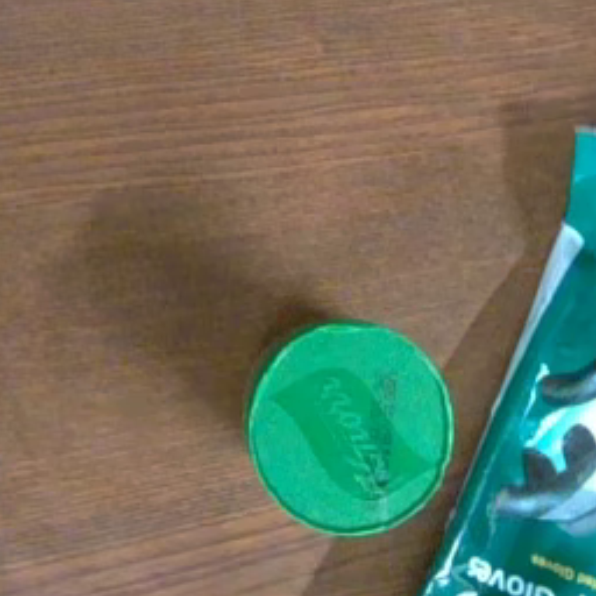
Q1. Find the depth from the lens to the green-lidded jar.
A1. 0.244 m

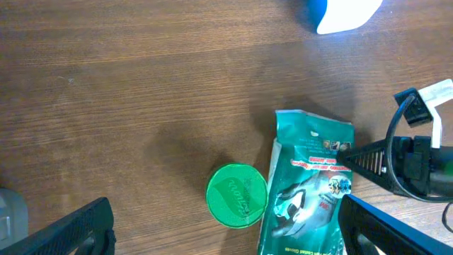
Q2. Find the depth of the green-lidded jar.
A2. 0.243 m

